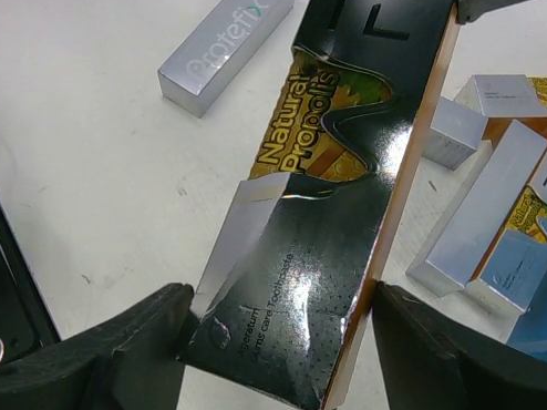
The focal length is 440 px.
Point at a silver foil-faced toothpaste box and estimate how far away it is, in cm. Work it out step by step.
Pixel: (203, 67)
Edges: (201, 22), (247, 61)
Span in the image = sqrt((247 - 201)^2 + (61 - 22)^2) = 60 px
Physical span ≈ 5.4 cm
Depth = focal length * physical span / span in the image = 440 * 5.4 / 60 = 39.6 cm
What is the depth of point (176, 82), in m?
0.373
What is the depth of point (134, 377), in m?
0.098
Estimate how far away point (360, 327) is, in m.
0.125
